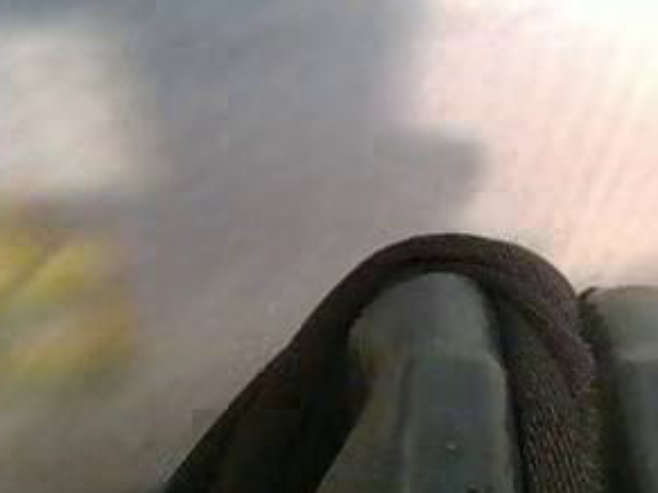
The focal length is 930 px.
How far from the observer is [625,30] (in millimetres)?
182

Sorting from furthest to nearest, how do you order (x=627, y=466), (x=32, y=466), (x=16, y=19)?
(x=32, y=466)
(x=16, y=19)
(x=627, y=466)

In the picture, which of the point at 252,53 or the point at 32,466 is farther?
the point at 32,466

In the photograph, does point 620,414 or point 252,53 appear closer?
point 620,414

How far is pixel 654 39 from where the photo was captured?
0.610ft

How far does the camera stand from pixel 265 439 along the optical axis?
0.102m

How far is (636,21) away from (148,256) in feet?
0.356

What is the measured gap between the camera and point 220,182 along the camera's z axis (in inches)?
6.97

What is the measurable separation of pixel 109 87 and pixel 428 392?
0.099 meters

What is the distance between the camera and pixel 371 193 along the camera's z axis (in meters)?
0.195

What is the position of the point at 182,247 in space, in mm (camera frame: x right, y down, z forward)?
(-28, 0, 189)

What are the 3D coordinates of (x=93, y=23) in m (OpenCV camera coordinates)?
(-0.035, -0.033, 0.144)

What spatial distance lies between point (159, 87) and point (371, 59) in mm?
38

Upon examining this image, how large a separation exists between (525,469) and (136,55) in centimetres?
10.4

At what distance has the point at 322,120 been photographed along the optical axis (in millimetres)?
174

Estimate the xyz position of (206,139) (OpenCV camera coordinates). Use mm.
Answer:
(-21, -19, 168)

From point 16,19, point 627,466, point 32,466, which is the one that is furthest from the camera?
point 32,466

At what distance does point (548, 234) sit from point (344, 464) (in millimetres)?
169

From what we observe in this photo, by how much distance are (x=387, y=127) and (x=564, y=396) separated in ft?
0.369

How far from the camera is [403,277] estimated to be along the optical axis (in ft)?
0.330

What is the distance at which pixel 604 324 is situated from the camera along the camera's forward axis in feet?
0.264

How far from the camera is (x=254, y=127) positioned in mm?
169

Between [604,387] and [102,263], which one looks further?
[102,263]
